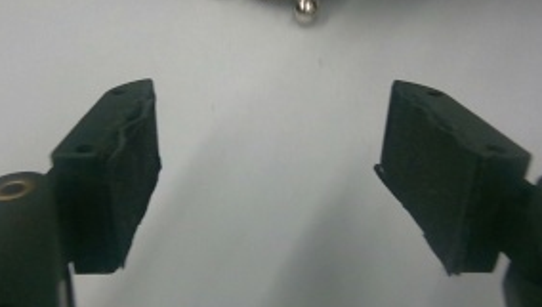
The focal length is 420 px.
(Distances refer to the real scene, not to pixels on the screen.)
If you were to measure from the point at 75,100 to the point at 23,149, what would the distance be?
34 millimetres

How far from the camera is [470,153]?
7.8 centimetres

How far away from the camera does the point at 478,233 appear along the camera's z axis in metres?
0.082

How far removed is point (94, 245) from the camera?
79 millimetres

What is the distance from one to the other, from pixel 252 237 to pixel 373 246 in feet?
0.135

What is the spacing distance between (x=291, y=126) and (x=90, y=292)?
98mm

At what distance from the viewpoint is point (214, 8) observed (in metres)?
0.219

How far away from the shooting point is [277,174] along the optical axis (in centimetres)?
16.0

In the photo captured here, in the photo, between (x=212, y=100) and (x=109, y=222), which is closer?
(x=109, y=222)

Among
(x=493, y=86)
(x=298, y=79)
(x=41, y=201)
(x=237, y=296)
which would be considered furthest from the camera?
(x=298, y=79)

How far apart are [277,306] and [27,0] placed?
0.257m

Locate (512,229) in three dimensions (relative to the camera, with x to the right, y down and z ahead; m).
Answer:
(0.044, 0.014, 0.080)

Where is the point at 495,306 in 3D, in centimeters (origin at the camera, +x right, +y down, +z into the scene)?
(6.4, 4.4, 12.5)

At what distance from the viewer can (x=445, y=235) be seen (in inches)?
3.41

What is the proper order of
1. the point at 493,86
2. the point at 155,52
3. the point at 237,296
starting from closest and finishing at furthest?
the point at 237,296
the point at 493,86
the point at 155,52

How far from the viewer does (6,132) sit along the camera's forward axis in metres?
0.202

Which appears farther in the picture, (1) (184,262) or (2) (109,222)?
(1) (184,262)

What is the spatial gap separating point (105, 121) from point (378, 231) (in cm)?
9.7

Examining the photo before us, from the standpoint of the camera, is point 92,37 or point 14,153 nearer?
point 14,153

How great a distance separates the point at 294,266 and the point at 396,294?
0.032 metres

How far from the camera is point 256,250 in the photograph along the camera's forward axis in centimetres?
14.6

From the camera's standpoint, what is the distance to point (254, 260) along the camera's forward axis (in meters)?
0.145

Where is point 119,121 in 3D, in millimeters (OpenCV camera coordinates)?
(-32, -7, 84)
